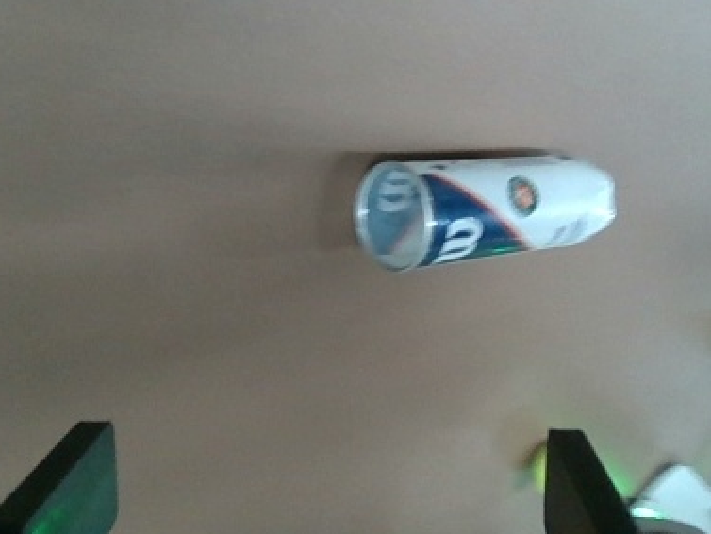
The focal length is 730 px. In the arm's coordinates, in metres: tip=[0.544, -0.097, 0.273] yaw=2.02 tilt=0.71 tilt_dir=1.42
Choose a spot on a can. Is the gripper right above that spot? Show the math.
Can: pixel (423, 212)
Where the gripper would land: (36, 119)
Error right in the image ≈ 0.205 m
Error up in the image ≈ -0.095 m
Image right, in the arm's axes = (cos(yaw), sin(yaw)) = (cos(2.02), sin(2.02)) = (-0.434, 0.901)
Image up, in the arm's axes = (-sin(yaw), cos(yaw)) = (-0.901, -0.434)
Move = error right * image right + error up * image up = 0.205 * (-0.434, 0.901) + (-0.095) * (-0.901, -0.434) = (-0.003, 0.226) m
Target = tip + move = (0.544, -0.097) + (-0.003, 0.226) = (0.541, 0.129) m
Length of the move = sqrt((-0.003)^2 + 0.226^2) = 0.226 m
Lined up (within 0.02 m)? 0.226 >= 0.02, so no
